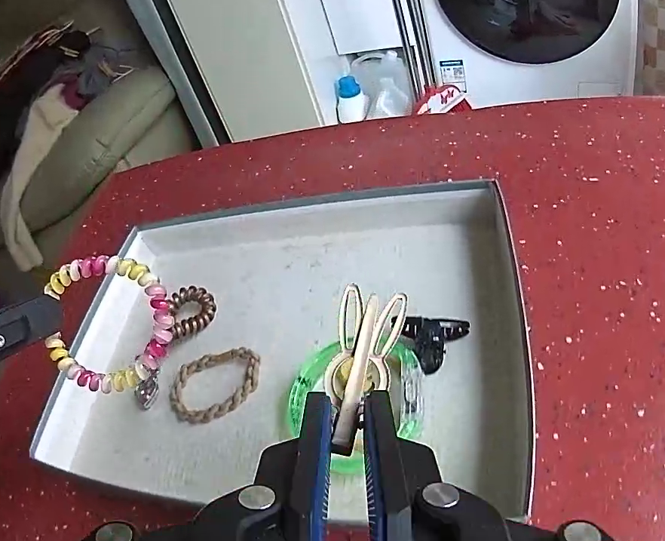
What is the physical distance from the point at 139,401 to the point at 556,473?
0.258 m

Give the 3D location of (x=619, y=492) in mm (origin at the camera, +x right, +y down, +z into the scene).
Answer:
(137, 105, 172)

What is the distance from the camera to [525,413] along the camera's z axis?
188 mm

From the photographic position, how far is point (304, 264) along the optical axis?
0.327m

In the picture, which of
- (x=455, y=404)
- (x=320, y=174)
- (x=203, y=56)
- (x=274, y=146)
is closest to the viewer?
(x=455, y=404)

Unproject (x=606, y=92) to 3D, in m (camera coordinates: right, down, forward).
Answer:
(0.790, -0.527, 1.108)

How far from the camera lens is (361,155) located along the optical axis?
0.410 metres

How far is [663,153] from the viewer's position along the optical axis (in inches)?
12.20

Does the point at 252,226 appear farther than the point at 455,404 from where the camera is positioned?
Yes

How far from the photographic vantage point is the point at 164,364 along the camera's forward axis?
300 millimetres

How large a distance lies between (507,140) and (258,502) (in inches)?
14.68

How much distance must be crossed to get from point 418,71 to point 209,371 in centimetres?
103.0

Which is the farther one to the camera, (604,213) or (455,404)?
(604,213)

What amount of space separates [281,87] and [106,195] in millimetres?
649

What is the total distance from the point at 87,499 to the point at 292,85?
982 mm

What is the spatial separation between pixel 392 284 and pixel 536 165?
0.529 feet

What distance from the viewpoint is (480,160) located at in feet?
1.181

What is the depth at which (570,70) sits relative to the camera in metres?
1.084

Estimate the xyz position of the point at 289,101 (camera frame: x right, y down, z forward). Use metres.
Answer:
(-0.104, -0.410, 1.072)

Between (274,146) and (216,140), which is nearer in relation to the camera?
(274,146)

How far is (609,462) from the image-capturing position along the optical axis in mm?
184

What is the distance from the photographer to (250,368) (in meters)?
0.270

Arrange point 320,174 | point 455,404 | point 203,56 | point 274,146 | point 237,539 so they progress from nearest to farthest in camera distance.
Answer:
point 237,539
point 455,404
point 320,174
point 274,146
point 203,56
